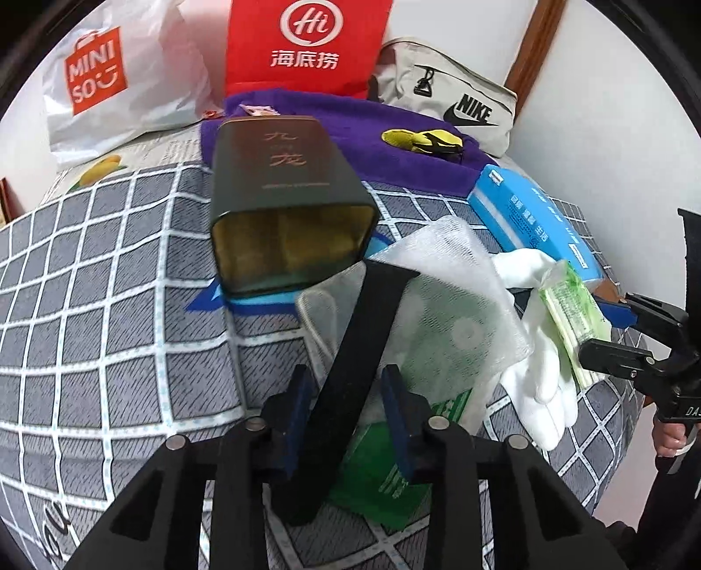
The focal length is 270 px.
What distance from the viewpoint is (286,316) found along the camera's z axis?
0.145 meters

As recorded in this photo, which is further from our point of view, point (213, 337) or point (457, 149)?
point (457, 149)

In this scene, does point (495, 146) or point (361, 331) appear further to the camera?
point (495, 146)

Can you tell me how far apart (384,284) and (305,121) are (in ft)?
0.443

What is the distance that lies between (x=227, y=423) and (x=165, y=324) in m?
0.062

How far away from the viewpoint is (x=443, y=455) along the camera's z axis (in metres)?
0.066

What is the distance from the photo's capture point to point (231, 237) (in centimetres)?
10.7

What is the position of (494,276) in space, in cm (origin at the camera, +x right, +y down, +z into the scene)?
(7.8, -1.5, 12.6)

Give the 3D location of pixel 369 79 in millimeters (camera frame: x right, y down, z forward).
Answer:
(38, -360, 316)

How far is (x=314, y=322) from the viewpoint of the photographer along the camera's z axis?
0.466ft

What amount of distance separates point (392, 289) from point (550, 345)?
9.8cm

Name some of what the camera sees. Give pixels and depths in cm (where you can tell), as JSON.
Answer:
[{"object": "big red bag", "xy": [306, 44]}, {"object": "dark tin box", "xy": [285, 175], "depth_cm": 11.4}, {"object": "white shopping bag", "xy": [109, 83]}]

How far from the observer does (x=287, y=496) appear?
90 mm

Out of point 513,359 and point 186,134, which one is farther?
point 186,134

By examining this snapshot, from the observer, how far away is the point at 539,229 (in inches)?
7.26

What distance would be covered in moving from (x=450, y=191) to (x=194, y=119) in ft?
1.112

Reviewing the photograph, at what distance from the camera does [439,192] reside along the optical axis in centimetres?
25.7

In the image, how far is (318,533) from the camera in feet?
0.270
